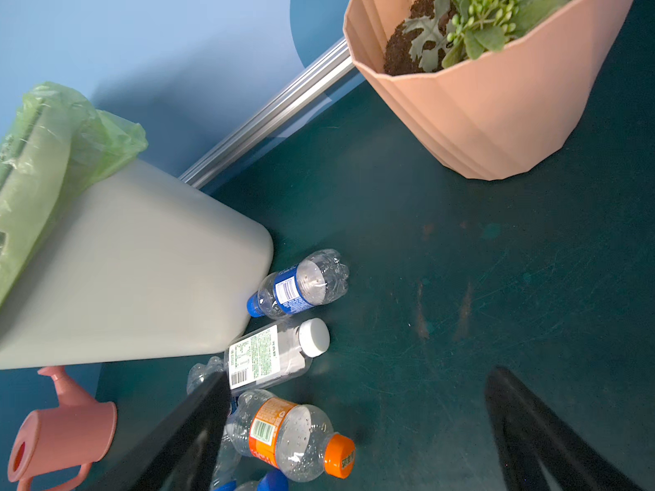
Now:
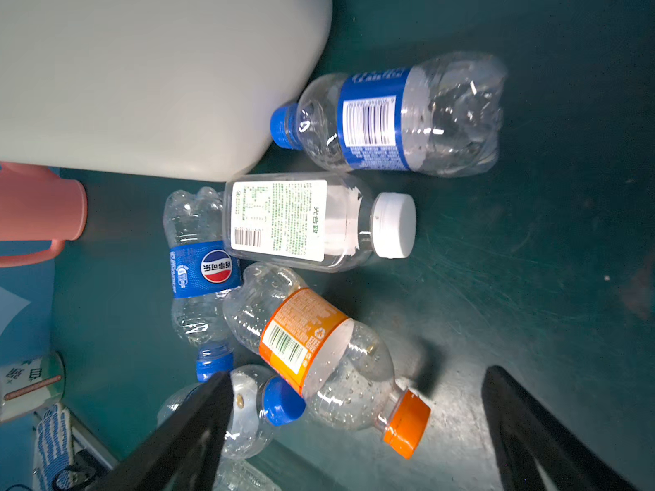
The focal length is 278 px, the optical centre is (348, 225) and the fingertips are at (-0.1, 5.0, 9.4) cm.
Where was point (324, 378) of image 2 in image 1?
[288, 443]
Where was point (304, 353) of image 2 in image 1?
[273, 429]
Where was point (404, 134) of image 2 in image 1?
[302, 290]
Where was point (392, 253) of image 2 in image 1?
[313, 352]
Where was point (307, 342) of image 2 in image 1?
[275, 421]
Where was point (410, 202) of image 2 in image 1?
[319, 321]
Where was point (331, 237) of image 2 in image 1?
[283, 355]
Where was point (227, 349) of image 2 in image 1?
[232, 480]
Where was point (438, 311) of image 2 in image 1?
[351, 381]
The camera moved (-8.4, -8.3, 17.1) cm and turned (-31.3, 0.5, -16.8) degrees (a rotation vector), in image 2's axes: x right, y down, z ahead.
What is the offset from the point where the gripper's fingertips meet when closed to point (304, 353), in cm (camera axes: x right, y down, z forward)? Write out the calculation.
Same point in image 1: (273, 429)
Lens distortion: small, but non-square pixels can throw off triangulation
Depth: about 17.5 cm
Right of the camera: about -2.8 cm
Down from the camera: about 7.6 cm
Offset = (right, down, depth) - fingertips = (-2.8, 7.6, 17.5) - (-0.1, 5.0, 9.4) = (-2.7, 2.6, 8.1) cm
Between the fingers? no
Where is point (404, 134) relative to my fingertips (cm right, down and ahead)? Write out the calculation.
Same point in image 1: (302, 290)
Lens distortion: small
Without the rotation = (302, 290) rotated by (31.3, -0.5, 16.8) degrees = (303, 119)
Shift in x = 303 - 404 = -101 px
Pixels from centre = 303 - 348 = -45 px
Depth = (focal length * move right - pixels from centre * move ahead) / shift = (278 * (-8.4) - (-45) * 17.1) / (-101) = (-2335.2 - (-769.5)) / (-101) = -1565.7 / (-101) = 15.5 cm
Right of the camera: about 3.1 cm
Down from the camera: about -4.8 cm
Offset = (right, down, depth) - fingertips = (3.1, -4.8, 15.5) - (-0.1, 5.0, 9.4) = (3.2, -9.8, 6.1) cm
Between the fingers? no
